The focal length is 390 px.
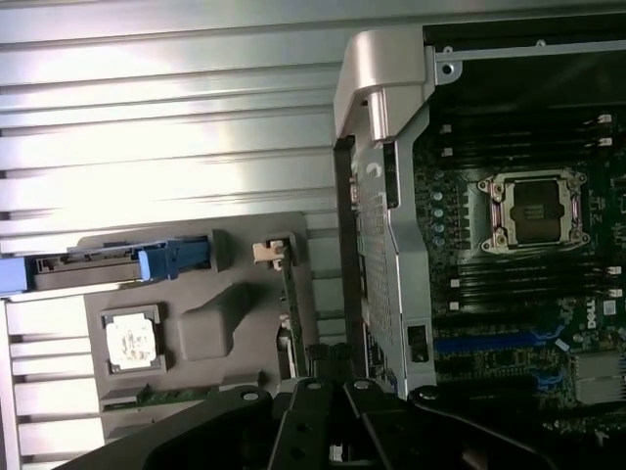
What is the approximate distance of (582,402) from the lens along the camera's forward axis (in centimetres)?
35.7

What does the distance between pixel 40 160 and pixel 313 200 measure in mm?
266

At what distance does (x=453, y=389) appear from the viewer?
0.360 m

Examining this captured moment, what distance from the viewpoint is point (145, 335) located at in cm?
35.1

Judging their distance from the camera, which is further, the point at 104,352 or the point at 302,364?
the point at 104,352

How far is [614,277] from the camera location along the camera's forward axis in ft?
1.143

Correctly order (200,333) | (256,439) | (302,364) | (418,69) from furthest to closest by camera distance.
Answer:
(302,364), (200,333), (418,69), (256,439)

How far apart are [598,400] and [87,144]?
1.772 ft

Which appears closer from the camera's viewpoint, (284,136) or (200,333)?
(200,333)

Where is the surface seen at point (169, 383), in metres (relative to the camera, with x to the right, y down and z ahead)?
(-0.136, 0.137, 0.366)

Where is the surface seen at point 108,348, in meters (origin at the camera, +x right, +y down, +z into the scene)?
(-0.194, 0.103, 0.363)

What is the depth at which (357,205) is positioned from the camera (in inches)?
13.03

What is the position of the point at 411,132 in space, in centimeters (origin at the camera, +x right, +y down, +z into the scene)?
(5.7, -6.1, 21.9)

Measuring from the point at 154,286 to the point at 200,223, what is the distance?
0.240ft

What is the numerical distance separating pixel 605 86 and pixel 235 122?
0.308m

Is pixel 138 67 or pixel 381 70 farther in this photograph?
pixel 138 67

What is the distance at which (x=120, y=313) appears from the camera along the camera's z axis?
13.90 inches

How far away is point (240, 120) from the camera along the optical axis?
370mm

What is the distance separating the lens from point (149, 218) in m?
0.369

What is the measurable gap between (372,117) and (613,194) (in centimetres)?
28.9

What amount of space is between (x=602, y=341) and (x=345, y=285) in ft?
0.817

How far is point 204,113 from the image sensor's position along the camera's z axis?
369mm

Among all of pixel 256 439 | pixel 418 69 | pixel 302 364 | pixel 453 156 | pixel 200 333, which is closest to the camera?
pixel 256 439
